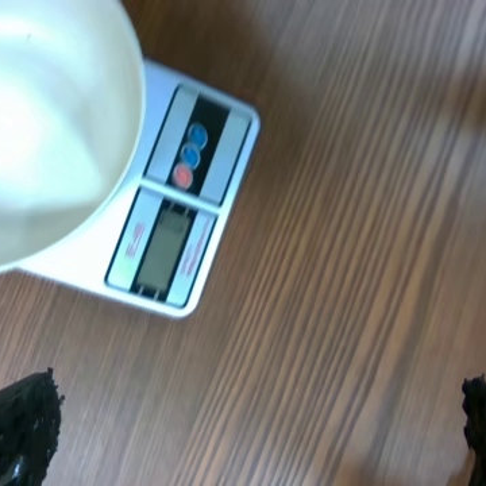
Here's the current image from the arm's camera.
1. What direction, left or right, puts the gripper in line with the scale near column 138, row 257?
Should be left.
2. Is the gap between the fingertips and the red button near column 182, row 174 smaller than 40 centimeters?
Yes
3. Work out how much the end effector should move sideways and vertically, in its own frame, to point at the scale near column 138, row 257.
Move the gripper 8.7 centimeters to the left and 6.0 centimeters down.
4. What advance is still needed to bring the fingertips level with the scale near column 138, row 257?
I'd say 18.1 centimeters.
